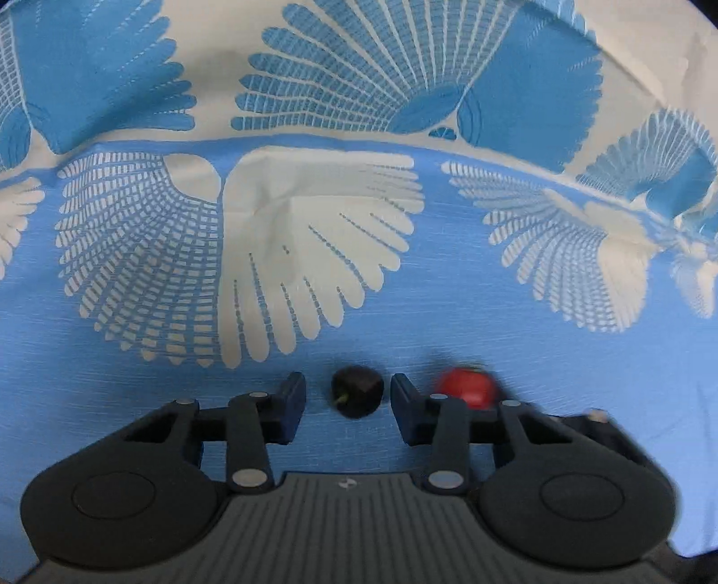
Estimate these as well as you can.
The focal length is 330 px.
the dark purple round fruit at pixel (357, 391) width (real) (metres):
0.026
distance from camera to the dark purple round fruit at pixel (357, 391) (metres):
0.160
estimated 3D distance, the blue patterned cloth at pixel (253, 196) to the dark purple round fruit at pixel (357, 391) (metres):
0.127
